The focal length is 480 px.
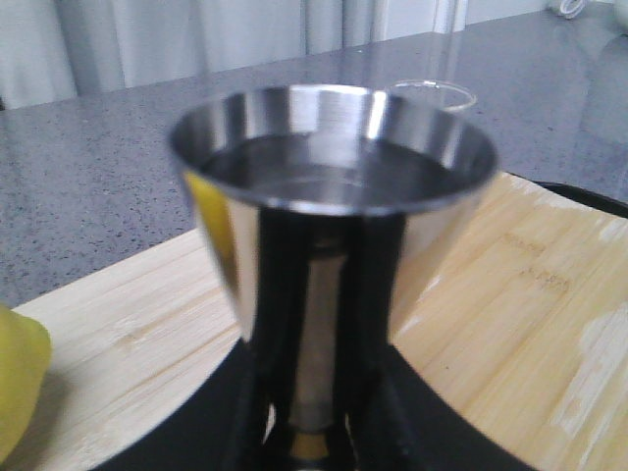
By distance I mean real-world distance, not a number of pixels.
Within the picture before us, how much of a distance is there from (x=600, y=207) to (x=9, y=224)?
360mm

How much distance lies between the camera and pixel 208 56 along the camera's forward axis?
1.937ft

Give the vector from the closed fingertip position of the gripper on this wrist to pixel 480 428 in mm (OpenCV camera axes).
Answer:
(55, 37, 45)

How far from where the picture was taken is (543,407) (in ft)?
0.552

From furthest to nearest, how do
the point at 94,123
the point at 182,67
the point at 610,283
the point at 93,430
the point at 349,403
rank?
the point at 182,67, the point at 94,123, the point at 610,283, the point at 93,430, the point at 349,403

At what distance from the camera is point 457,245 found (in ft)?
0.820

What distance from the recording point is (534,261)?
0.789 feet

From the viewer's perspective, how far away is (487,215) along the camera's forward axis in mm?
277

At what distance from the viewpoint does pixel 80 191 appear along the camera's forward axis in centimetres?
32.8

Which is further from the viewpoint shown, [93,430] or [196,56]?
[196,56]

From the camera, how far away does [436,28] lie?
2.599ft

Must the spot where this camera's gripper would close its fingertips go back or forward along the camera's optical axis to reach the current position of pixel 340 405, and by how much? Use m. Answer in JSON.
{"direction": "back", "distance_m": 0.031}

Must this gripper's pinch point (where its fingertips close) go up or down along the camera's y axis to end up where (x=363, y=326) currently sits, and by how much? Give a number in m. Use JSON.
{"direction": "up", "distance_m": 0.018}

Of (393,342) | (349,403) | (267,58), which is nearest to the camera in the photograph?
(349,403)

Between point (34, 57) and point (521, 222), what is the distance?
44.2cm

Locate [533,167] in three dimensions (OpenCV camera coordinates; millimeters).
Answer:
(167, -37, 373)

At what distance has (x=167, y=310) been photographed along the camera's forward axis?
0.207 metres

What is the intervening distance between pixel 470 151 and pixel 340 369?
4.2cm

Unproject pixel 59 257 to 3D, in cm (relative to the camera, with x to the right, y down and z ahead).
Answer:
(-13.9, 2.3, 26.6)

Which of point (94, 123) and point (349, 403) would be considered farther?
point (94, 123)

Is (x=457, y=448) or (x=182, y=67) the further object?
(x=182, y=67)

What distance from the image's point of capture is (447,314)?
207mm

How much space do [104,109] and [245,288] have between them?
45.0 centimetres

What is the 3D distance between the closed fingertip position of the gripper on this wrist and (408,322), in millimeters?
96

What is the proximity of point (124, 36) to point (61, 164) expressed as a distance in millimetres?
196

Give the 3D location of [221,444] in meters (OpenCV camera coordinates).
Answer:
(-0.013, 0.031, 0.066)

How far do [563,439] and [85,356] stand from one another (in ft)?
0.558
